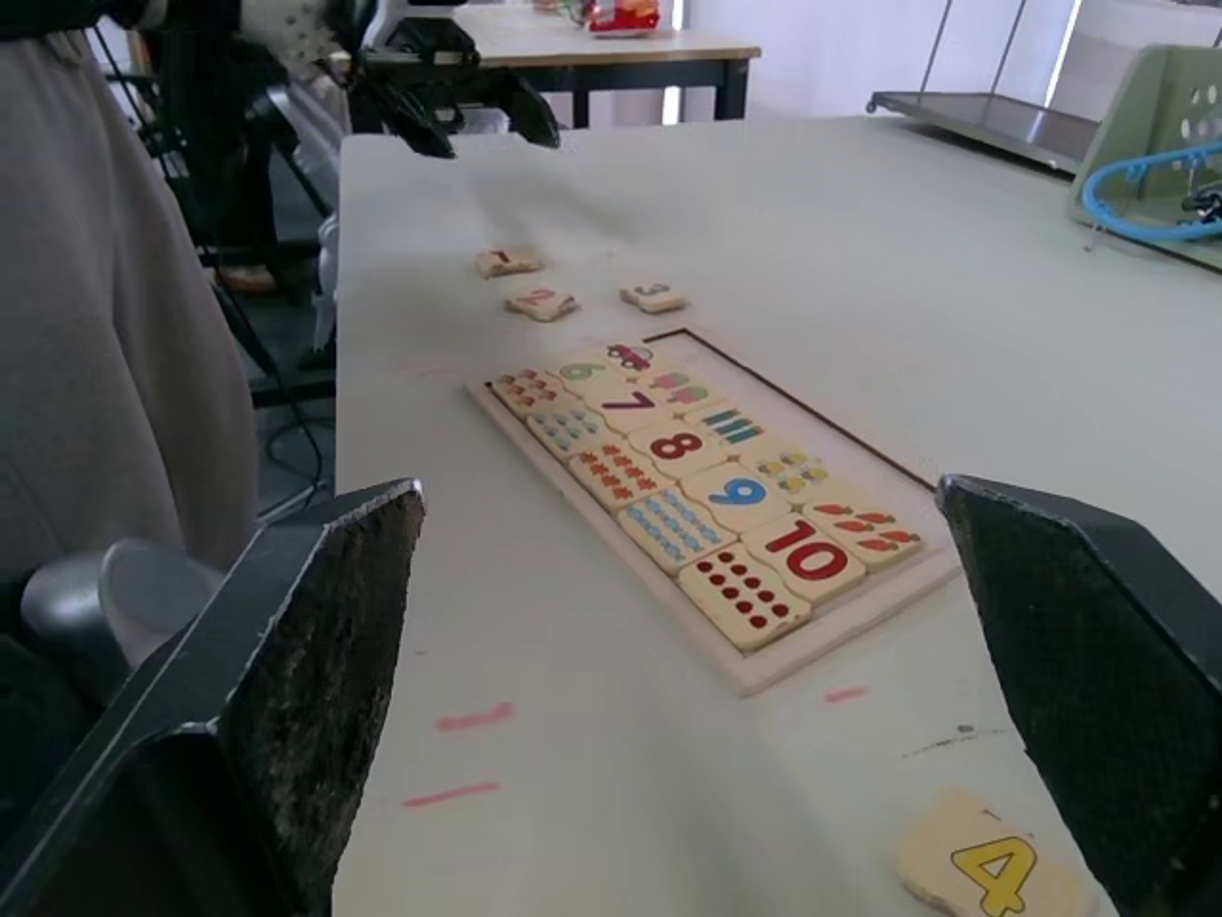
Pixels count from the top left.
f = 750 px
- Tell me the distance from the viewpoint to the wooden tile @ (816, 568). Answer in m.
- Approximately 0.240 meters.
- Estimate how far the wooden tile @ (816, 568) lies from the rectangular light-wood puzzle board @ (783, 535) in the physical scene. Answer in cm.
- approx 1.8 centimeters
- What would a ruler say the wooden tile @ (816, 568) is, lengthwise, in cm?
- Around 3.5 centimeters long.
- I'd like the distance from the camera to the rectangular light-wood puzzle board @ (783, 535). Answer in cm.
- Somewhere near 25.4 centimeters.
